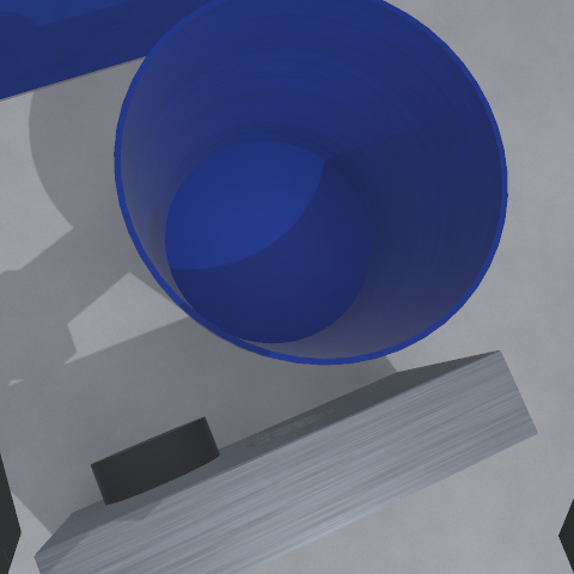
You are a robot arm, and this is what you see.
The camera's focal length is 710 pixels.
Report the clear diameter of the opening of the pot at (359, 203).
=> Roughly 12 centimetres.
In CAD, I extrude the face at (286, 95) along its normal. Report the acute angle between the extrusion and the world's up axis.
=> Roughly 80°.
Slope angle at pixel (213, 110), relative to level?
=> Roughly 80°.
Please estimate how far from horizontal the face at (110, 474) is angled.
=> Roughly 46°.
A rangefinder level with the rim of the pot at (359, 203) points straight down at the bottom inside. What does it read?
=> Roughly 9 centimetres.
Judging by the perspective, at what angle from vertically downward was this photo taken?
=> Roughly 15°.
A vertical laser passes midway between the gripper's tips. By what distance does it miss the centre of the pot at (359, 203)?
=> Roughly 10 centimetres.
